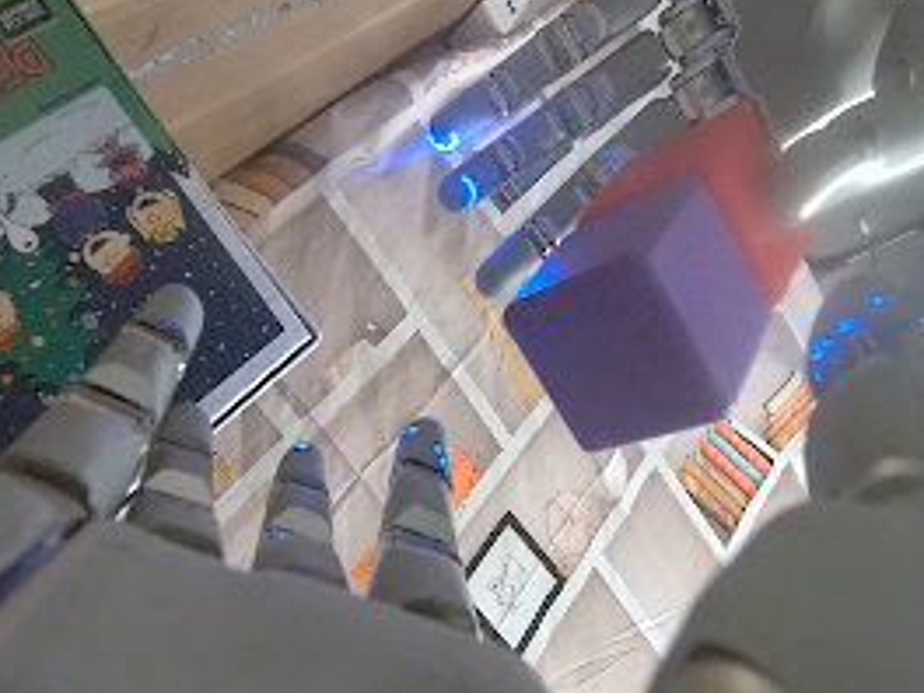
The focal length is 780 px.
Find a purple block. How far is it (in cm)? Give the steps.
Pixel: (635, 320)
Opposite edges: (542, 384), (747, 269)
Span in the image = √((747 - 542)² + (384 - 269)²) = 235 px
Actual span ≈ 5.2 cm
Distance from the camera = focal length · actual span / span in the image = 780 · 5.2 / 235 = 17.3 cm
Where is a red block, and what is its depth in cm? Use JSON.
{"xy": [722, 148], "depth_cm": 19.6}
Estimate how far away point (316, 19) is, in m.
0.532
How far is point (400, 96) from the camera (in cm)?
81.4
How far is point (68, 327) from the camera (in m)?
0.241
